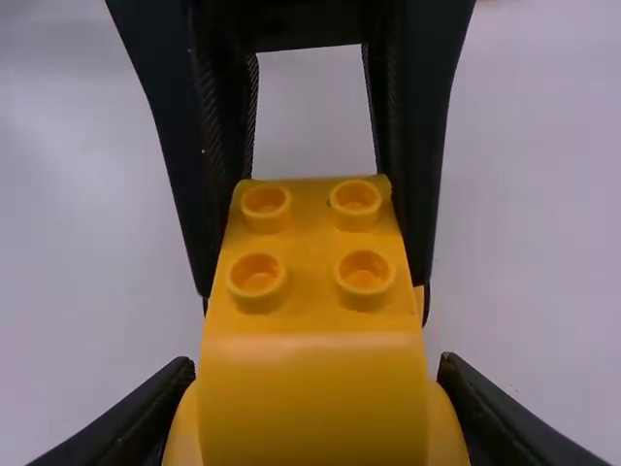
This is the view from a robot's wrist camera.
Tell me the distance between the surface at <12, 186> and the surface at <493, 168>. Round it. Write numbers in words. Nine inches.
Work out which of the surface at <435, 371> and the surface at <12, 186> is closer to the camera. The surface at <435, 371>.
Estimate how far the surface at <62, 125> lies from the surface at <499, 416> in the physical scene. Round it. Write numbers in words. Nine inches.
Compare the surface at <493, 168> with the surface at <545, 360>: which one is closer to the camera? The surface at <545, 360>.
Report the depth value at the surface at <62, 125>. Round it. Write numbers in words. Eight inches.
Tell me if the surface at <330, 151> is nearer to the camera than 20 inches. Yes.
